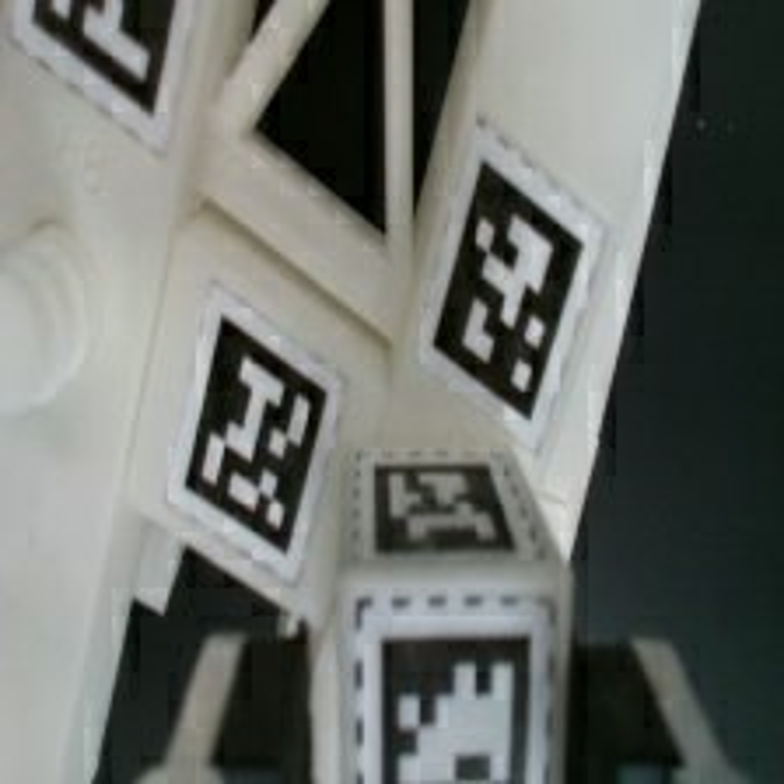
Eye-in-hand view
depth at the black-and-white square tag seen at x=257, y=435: 10 cm
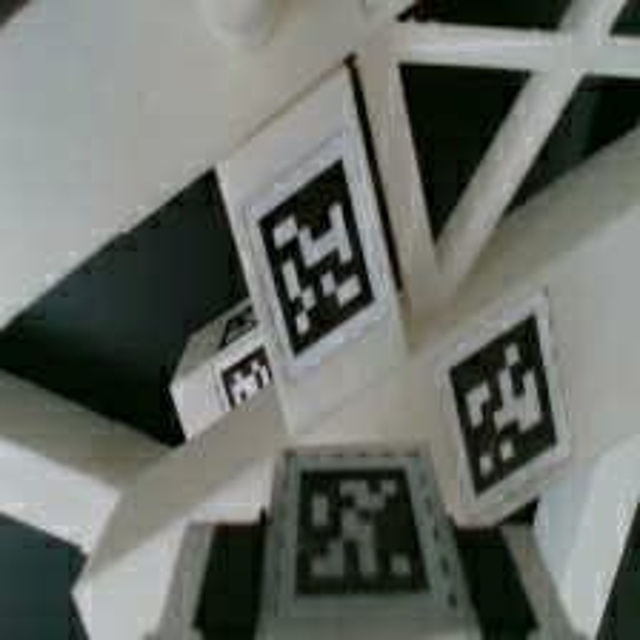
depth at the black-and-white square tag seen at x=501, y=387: 10 cm
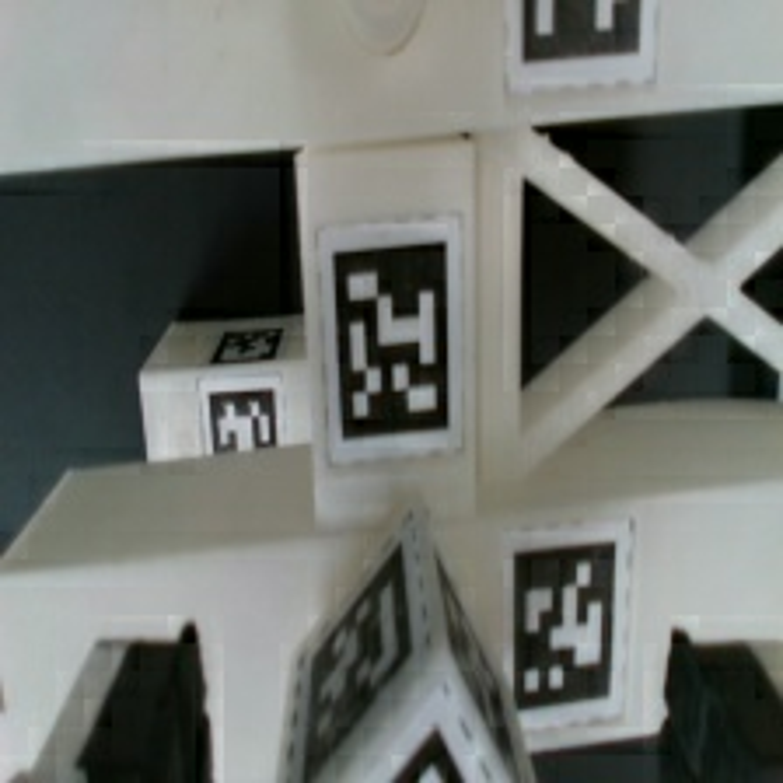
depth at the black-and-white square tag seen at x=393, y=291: 10 cm
